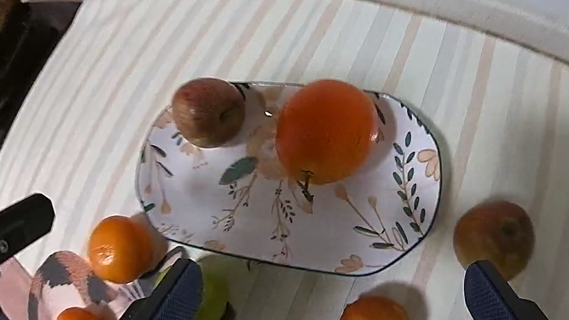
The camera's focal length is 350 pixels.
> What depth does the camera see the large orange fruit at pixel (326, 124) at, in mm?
Close to 243 mm.
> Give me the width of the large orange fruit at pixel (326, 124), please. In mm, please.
About 73 mm across.
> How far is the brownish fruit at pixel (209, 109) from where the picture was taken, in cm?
Its depth is about 27.2 cm.
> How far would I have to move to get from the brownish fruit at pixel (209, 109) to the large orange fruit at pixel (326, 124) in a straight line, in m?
Just about 0.102 m.
